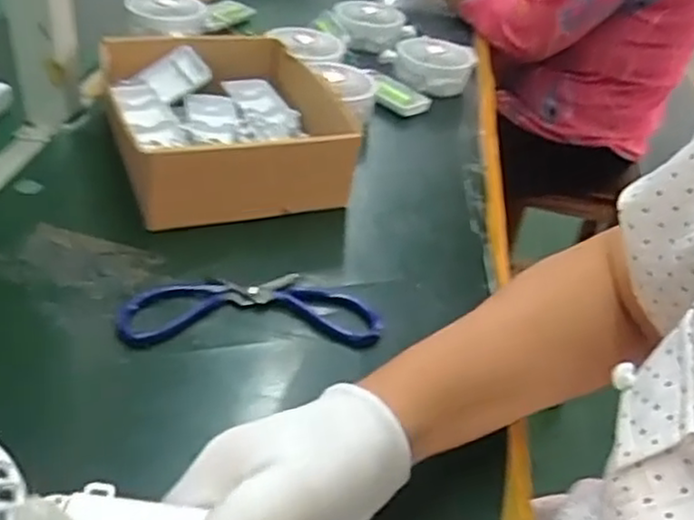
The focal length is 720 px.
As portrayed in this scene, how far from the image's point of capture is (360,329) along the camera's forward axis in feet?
1.620

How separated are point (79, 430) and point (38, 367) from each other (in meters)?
0.049

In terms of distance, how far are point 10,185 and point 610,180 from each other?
0.890m

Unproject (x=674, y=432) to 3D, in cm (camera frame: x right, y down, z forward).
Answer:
(11.8, 6.2, 25.8)

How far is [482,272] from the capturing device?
1.861 feet

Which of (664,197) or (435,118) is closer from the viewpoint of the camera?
(664,197)

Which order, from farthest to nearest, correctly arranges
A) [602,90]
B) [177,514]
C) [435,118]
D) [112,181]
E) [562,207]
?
[562,207] → [602,90] → [435,118] → [112,181] → [177,514]

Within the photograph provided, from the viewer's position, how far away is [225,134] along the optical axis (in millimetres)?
639

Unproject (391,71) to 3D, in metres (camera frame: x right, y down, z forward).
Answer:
(0.053, -0.224, 0.843)

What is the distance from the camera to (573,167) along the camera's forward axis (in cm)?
112.4

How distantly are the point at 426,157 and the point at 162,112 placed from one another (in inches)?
10.05

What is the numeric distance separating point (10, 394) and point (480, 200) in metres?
0.414

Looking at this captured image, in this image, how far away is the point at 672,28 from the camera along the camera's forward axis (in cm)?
95.4

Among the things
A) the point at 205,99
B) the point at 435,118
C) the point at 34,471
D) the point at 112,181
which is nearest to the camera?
the point at 34,471

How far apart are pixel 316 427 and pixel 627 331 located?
20.2 cm

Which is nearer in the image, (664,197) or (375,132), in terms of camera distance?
(664,197)

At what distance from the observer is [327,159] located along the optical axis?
0.564 m

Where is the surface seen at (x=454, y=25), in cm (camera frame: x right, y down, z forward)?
(15.6, -34.2, 103.3)

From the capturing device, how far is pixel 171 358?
0.455 m

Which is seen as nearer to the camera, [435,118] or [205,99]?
[205,99]

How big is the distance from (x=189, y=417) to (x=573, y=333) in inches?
9.07

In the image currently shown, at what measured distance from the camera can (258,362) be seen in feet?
1.525

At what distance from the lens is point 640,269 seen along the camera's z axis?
14.34 inches
